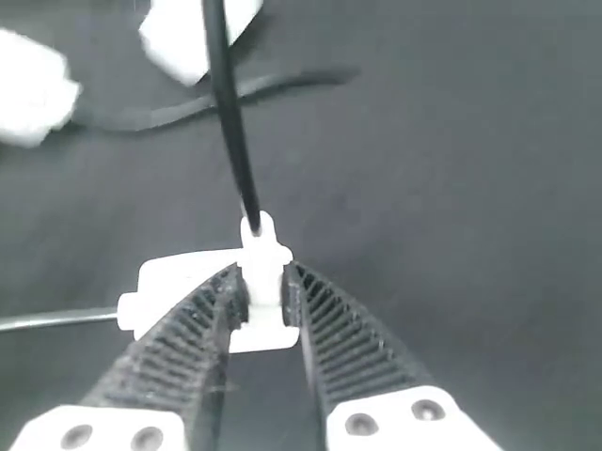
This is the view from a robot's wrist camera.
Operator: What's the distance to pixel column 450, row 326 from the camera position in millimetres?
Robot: 189
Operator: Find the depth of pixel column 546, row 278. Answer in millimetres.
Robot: 199
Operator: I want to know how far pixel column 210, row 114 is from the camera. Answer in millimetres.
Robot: 202
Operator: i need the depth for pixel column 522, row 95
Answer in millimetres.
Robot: 221
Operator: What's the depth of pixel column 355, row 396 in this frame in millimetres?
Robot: 83
